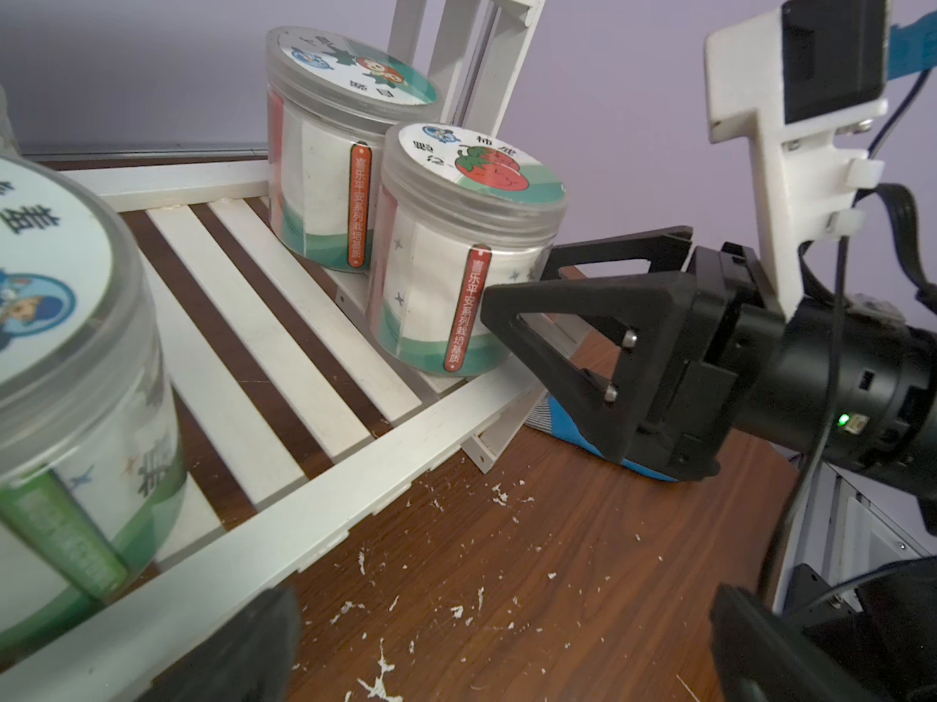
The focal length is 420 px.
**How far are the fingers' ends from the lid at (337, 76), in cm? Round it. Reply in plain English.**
20cm in a straight line.

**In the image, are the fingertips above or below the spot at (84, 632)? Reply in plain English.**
The fingertips appear above the spot at (84, 632) in the image.

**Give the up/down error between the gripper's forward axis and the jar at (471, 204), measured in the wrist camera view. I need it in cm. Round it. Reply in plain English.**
Roughly 6cm up.

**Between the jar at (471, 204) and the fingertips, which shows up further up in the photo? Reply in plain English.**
In the photo, the jar at (471, 204) appears further up.

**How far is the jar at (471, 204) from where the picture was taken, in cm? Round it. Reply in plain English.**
Roughly 16cm.

